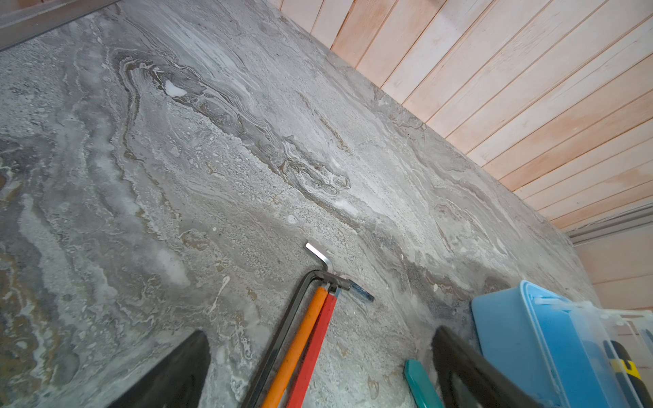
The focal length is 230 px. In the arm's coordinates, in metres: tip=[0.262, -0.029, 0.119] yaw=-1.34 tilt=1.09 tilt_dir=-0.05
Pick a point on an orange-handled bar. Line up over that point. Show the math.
Orange-handled bar: at (282, 378)
Where the gripper would land: (251, 352)
Offset right in the picture ≈ 0.023 m
Offset up in the picture ≈ -0.016 m
Picture right, in the arm's axes = (cos(yaw), sin(yaw)) = (cos(-1.34), sin(-1.34)) = (0.229, -0.973)
Picture up, in the arm's axes = (-sin(yaw), cos(yaw)) = (0.973, 0.229)
Move = offset right × picture right + offset up × picture up = 0.023 × (0.229, -0.973) + (-0.016) × (0.973, 0.229) = (-0.010, -0.026) m
New position = tip + move = (0.262, -0.029) + (-0.010, -0.026) = (0.252, -0.055) m
Length of the move = √((-0.010)² + (-0.026)²) = 0.028 m
Lined up already (within 0.02 m)? 0.028 ≥ 0.02, so no
